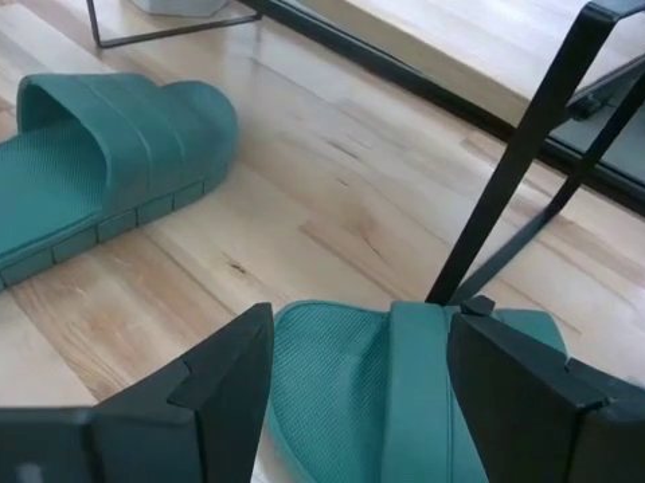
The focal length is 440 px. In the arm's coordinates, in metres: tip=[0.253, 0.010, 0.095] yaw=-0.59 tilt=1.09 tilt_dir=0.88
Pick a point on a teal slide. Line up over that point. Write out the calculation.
Teal slide: pixel (118, 153)
Where the gripper would land: (301, 440)
Gap right in the picture ≈ -0.109 m
Gap up in the picture ≈ 0.135 m
Picture right, in the arm's axes = (cos(yaw), sin(yaw)) = (cos(-0.59), sin(-0.59)) = (0.831, -0.556)
Picture up, in the arm's axes = (-sin(yaw), cos(yaw)) = (0.556, 0.831)
Move = gap right · picture right + gap up · picture up = -0.109 · (0.831, -0.556) + 0.135 · (0.556, 0.831) = (-0.016, 0.173) m
Goal = tip + move = (0.253, 0.010) + (-0.016, 0.173) = (0.237, 0.183) m
Length of the move = √((-0.016)² + 0.173²) = 0.174 m
Lined up already (within 0.02 m)? 0.174 ≥ 0.02, so no
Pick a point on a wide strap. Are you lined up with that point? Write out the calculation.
Wide strap: pixel (116, 102)
Where the gripper would land: (301, 440)
Gap right in the picture ≈ -0.124 m
Gap up in the picture ≈ 0.181 m
Picture right, in the arm's axes = (cos(yaw), sin(yaw)) = (cos(-0.59), sin(-0.59)) = (0.831, -0.556)
Picture up, in the arm's axes = (-sin(yaw), cos(yaw)) = (0.556, 0.831)
Move = gap right · picture right + gap up · picture up = -0.124 · (0.831, -0.556) + 0.181 · (0.556, 0.831) = (-0.002, 0.219) m
Goal = tip + move = (0.253, 0.010) + (-0.002, 0.219) = (0.251, 0.229) m
Length of the move = √((-0.002)² + 0.219²) = 0.219 m
Lined up (within 0.02 m)? 0.219 ≥ 0.02, so no
